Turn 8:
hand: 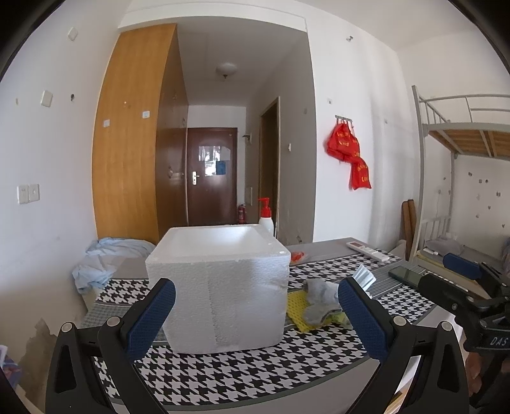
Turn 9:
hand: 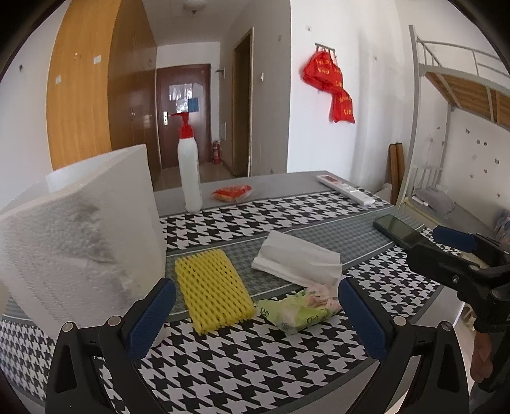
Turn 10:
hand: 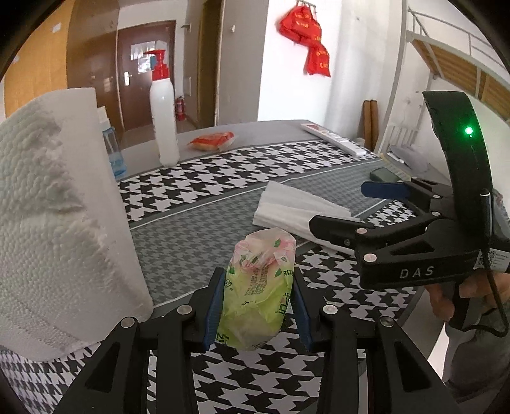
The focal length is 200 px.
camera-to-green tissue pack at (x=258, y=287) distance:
0.3 ft
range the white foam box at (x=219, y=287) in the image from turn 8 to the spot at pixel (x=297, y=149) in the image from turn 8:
5.9 ft
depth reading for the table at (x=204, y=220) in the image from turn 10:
0.7 ft
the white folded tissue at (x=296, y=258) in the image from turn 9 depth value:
0.8 ft
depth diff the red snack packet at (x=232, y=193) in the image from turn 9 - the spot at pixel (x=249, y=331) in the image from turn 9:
0.8 ft
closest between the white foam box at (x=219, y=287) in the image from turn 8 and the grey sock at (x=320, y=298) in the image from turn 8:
the white foam box
